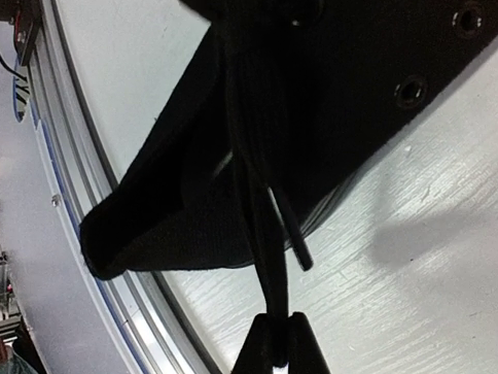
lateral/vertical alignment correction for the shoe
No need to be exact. That's 1 cm to the right and 8 cm up.
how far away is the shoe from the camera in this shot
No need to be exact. The depth is 7 cm.
